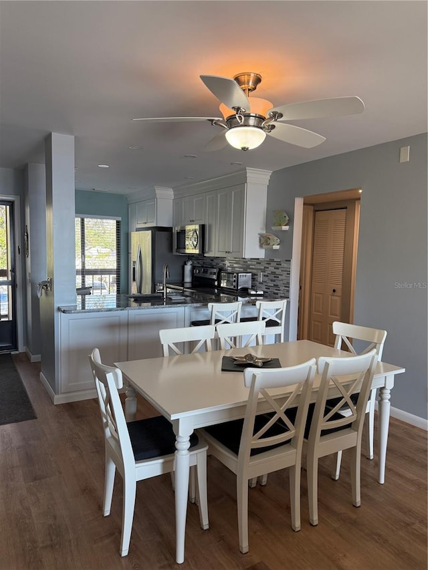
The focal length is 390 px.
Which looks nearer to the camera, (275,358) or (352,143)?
(275,358)

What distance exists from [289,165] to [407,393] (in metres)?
2.76

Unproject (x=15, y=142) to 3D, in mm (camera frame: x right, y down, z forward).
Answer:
(-1924, -1377, 3742)

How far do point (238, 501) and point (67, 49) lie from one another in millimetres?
2414

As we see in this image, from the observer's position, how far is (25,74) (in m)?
2.28

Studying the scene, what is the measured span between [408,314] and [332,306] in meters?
2.04

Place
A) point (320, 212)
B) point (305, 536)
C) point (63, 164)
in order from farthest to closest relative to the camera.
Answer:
1. point (320, 212)
2. point (63, 164)
3. point (305, 536)

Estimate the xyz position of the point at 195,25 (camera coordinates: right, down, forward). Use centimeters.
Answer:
(-8, -117, 174)

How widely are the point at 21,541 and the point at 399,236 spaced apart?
3464mm

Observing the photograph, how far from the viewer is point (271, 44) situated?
1.89 meters

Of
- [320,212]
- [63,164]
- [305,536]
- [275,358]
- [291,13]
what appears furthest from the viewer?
[320,212]

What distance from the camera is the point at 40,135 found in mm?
3496

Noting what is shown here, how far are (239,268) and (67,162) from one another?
2955mm

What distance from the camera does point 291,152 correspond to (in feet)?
12.9

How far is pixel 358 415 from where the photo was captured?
2.21m

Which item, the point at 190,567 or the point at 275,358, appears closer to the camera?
the point at 190,567

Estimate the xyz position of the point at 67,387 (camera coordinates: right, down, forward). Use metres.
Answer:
(-1.38, 0.96, 3.64)

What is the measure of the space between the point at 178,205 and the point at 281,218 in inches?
88.2

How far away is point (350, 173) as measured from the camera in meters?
3.87

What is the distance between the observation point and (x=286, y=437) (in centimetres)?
195

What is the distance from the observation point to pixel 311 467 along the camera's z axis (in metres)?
2.06

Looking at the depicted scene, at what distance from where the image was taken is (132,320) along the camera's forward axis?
388cm

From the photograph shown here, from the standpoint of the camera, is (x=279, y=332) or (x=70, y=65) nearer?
(x=70, y=65)
